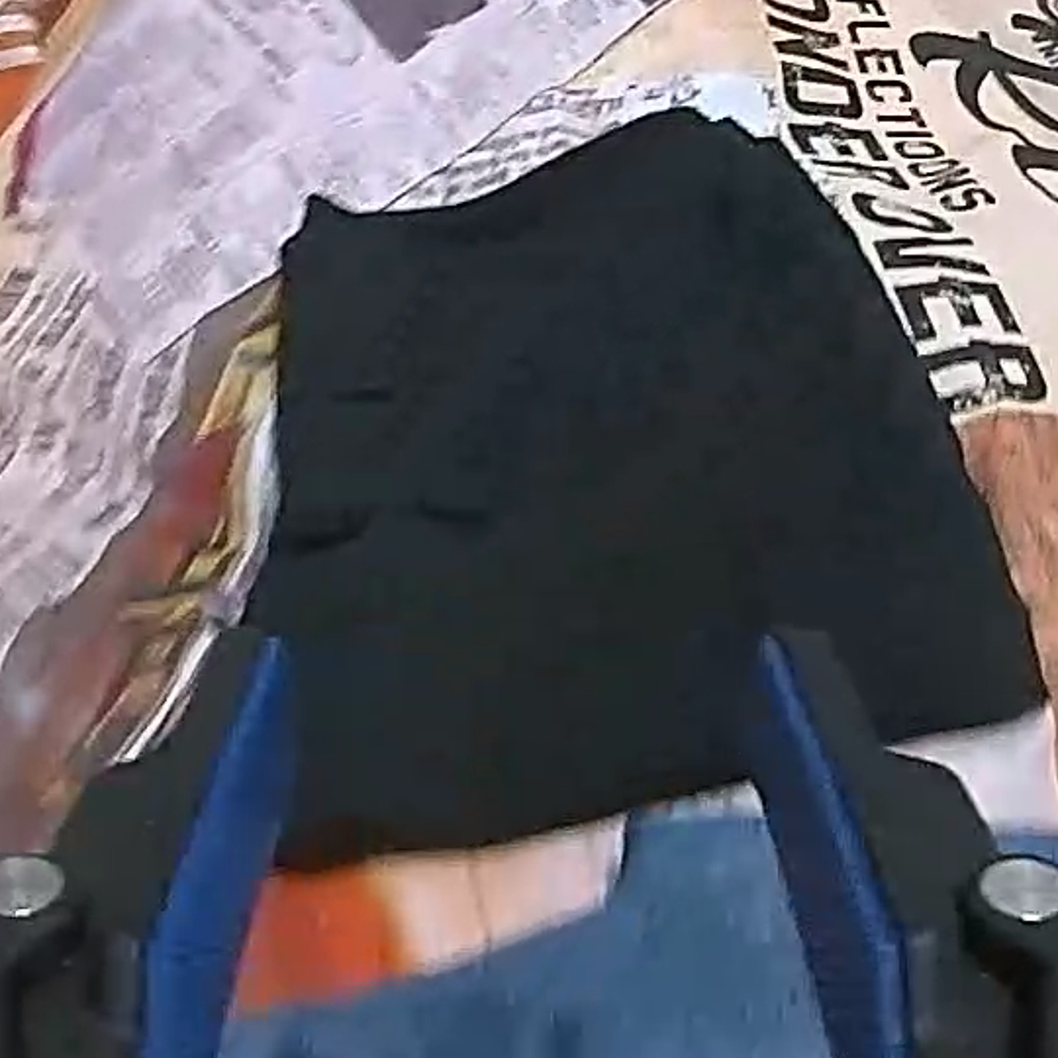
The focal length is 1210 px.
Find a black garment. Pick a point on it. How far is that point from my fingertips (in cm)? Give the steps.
Where the fingertips would meet: pixel (525, 670), depth ≈ 13.1 cm
Black garment: pixel (612, 414), depth ≈ 37.8 cm
Ahead = object depth − fingertip depth = 37.8 − 13.1 = 24.7 cm
Right of the fingertips ≈ 2.7 cm
Down from the fingertips ≈ -1.7 cm
Total distance = √(ahead² + right² + down²) = √(24.7² + 2.7² + (-1.7)²) = 24.9 cm
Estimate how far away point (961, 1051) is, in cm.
6.3
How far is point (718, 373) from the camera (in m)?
0.375
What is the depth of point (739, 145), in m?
0.429
